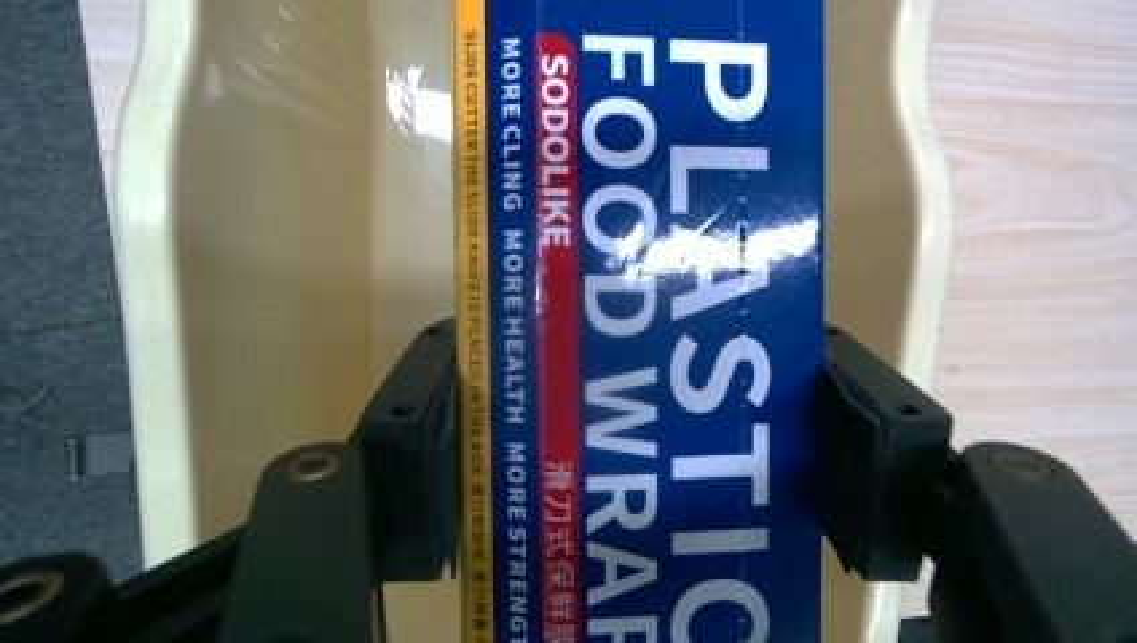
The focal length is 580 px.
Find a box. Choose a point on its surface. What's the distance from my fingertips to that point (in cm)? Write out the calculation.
Where the fingertips would meet: at (618, 360), depth ~ 11.4 cm
Box: at (642, 105), depth ~ 8.2 cm
Ahead = object depth - fingertip depth = 8.2 - 11.4 = -3.2 cm
Right of the fingertips ~ 0.1 cm
Down from the fingertips ~ -3.8 cm
Distance = sqrt(ahead**2 + right**2 + down**2) = sqrt((-3.2)**2 + 0.1**2 + (-3.8)**2) = 5.0 cm
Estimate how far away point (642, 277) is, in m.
0.083
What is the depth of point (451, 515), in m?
0.081
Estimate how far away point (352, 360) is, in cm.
22.9
